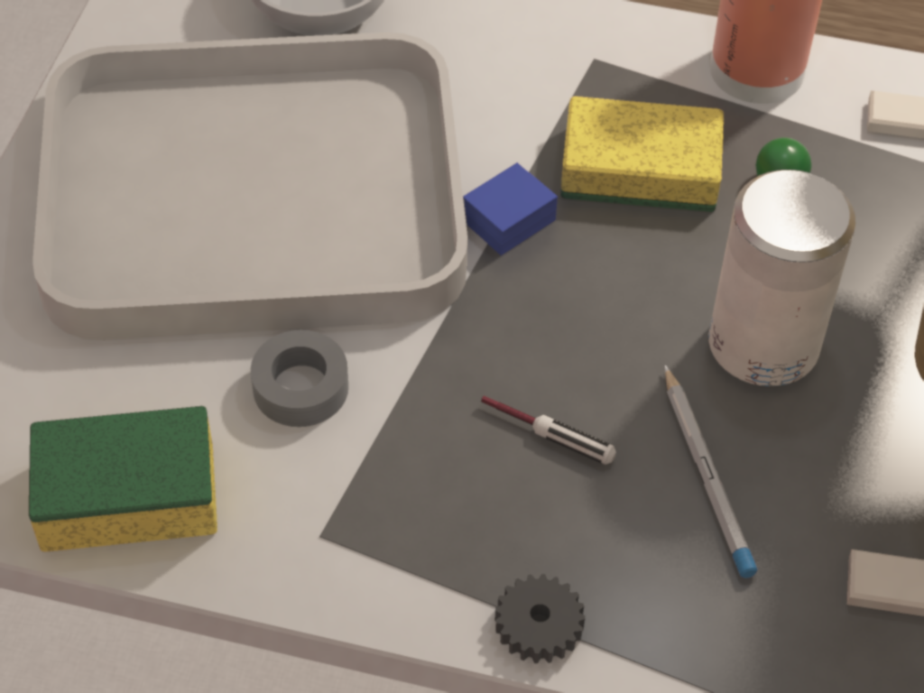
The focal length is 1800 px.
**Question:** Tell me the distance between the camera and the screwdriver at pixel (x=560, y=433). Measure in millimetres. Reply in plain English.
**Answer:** About 1023 mm from the camera.

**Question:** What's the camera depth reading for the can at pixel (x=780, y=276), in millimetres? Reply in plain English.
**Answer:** 976 mm or so.

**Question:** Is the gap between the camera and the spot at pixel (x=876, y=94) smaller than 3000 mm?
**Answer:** Yes.

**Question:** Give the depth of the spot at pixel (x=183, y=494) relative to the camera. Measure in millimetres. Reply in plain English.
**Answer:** 966 mm or so.

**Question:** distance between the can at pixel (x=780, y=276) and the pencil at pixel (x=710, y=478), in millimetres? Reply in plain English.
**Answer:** 121 mm

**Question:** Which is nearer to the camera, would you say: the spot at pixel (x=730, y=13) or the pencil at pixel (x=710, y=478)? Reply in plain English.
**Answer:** Should be the pencil at pixel (x=710, y=478).

